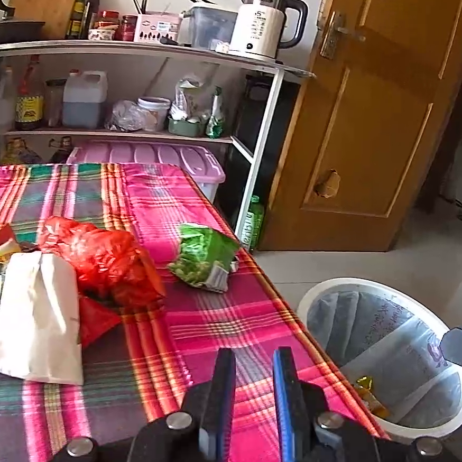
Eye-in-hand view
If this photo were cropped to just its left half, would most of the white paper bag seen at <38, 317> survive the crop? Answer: yes
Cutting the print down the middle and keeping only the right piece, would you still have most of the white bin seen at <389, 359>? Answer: yes
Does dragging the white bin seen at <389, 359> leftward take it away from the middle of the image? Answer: no
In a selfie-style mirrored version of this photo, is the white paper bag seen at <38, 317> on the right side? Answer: yes
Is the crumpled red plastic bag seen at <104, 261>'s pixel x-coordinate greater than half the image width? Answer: no
